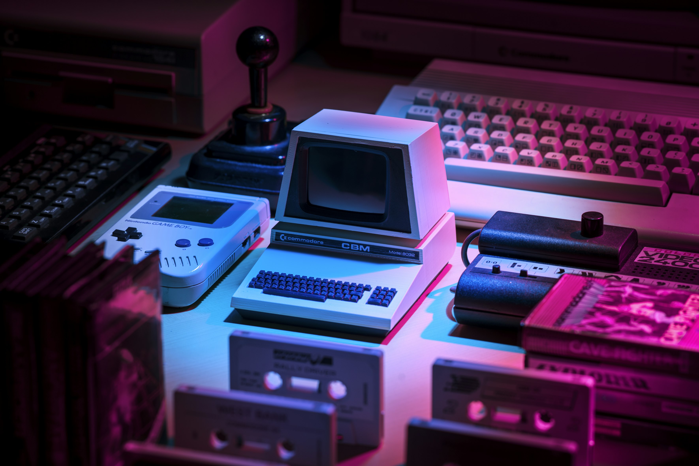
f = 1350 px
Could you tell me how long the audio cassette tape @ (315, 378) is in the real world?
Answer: 10.3 centimeters
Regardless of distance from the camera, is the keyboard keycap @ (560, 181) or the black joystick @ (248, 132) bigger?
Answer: The keyboard keycap
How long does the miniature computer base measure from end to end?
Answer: 16.1 centimeters
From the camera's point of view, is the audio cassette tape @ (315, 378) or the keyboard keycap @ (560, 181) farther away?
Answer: The keyboard keycap
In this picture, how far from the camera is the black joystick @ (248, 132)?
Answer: 113.3 centimeters
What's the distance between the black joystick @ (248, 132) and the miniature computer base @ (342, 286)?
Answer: 22.2 centimeters
